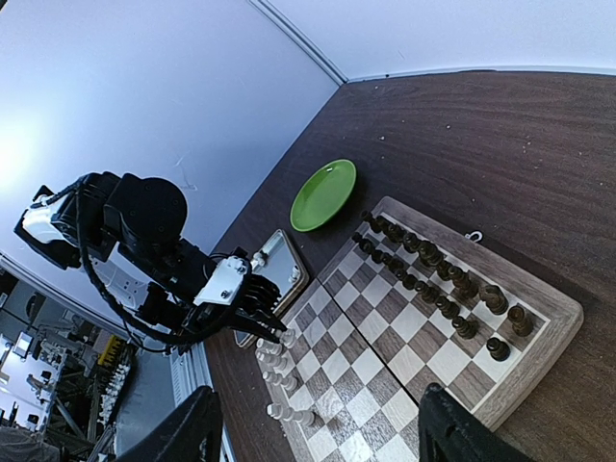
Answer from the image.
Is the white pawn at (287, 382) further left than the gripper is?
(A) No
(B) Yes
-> (B) Yes
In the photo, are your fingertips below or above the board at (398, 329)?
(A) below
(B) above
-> (A) below
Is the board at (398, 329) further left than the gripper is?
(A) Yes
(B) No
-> (B) No
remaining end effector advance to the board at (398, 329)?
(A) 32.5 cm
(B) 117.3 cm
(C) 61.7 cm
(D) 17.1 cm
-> (D) 17.1 cm
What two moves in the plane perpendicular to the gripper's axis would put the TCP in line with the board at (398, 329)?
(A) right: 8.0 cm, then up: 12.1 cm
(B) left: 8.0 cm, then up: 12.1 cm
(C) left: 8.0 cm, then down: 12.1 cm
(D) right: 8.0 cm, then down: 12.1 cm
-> (D) right: 8.0 cm, then down: 12.1 cm
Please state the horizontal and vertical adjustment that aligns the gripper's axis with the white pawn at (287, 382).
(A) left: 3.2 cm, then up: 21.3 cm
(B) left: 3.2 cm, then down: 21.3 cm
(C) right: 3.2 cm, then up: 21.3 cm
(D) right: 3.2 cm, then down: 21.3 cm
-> (B) left: 3.2 cm, then down: 21.3 cm
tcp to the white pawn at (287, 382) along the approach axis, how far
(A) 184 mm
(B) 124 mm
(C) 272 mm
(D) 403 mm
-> (A) 184 mm
